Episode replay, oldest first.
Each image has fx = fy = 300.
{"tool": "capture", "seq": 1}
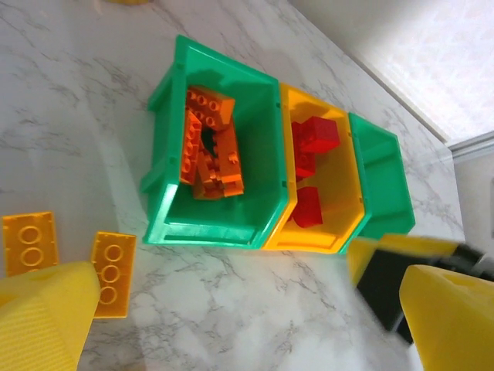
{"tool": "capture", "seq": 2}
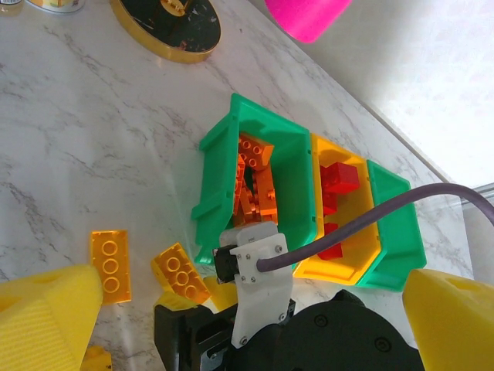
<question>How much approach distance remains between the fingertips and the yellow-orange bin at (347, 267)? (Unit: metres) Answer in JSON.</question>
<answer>{"result_m": 0.228}</answer>
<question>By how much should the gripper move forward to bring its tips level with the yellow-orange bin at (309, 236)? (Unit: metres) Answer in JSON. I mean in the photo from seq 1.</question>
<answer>{"result_m": 0.201}</answer>
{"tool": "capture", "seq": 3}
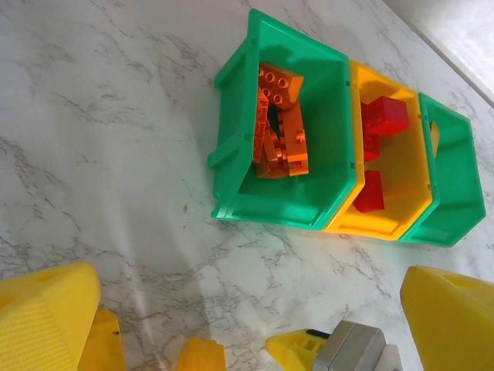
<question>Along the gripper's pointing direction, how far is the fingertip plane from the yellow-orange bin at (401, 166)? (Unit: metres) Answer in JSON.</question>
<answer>{"result_m": 0.262}</answer>
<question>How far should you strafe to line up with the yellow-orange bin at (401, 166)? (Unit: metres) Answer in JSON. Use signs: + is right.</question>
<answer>{"right_m": 0.183}</answer>
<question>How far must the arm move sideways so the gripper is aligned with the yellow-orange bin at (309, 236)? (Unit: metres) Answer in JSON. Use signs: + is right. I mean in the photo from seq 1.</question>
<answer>{"right_m": 0.067}</answer>
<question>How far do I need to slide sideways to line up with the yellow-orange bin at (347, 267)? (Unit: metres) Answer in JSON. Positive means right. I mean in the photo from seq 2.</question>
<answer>{"right_m": 0.130}</answer>
